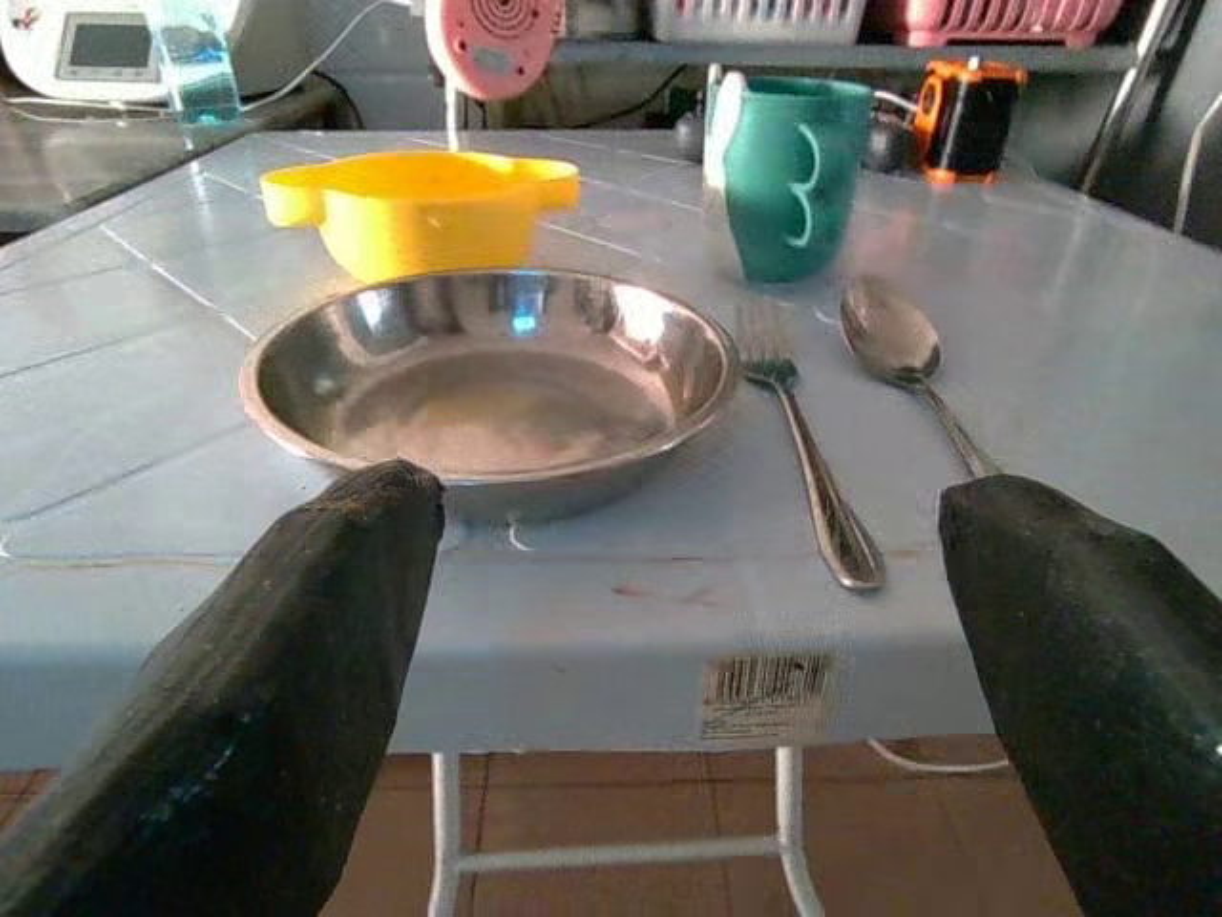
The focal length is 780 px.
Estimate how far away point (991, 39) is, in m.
0.801
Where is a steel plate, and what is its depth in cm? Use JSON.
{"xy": [493, 392], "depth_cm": 29.0}
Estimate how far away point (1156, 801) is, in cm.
6.1
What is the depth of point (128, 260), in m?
0.427
